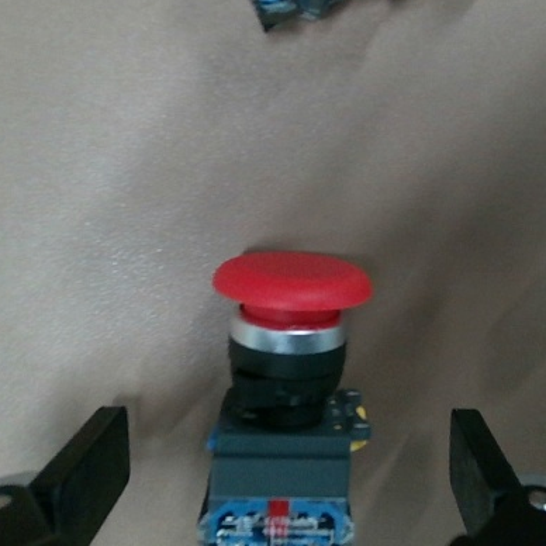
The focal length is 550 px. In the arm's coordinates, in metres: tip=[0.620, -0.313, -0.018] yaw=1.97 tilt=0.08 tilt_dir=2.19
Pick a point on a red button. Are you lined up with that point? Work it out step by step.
Red button: at (291, 393)
Spot straight below the gripper: (290, 420)
Offset right in the picture ≈ 0.000 m
Offset up in the picture ≈ 0.024 m
Picture right, in the arm's axes = (cos(yaw), sin(yaw)) = (cos(1.97), sin(1.97)) = (-0.389, 0.921)
Picture up, in the arm's axes = (-sin(yaw), cos(yaw)) = (-0.921, -0.389)
Move = offset right × picture right + offset up × picture up = 0.000 × (-0.389, 0.921) + 0.024 × (-0.921, -0.389) = (-0.022, -0.009) m
New position = tip + move = (0.620, -0.313) + (-0.022, -0.009) = (0.598, -0.322) m
Distance to move = √((-0.022)² + (-0.009)²) = 0.024 m
Lined up (within 0.02 m)? 0.024 ≥ 0.02, so no
